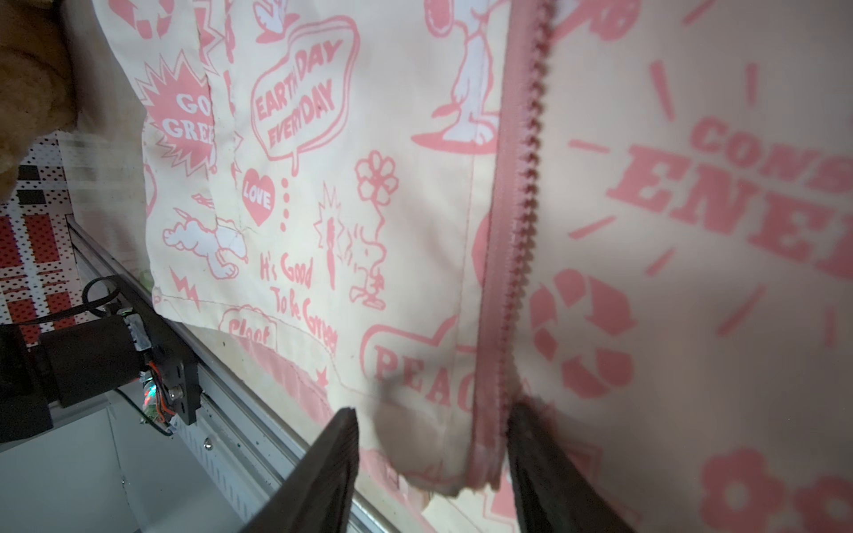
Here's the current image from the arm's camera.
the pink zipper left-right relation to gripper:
Right.
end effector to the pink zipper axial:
1.5 cm.
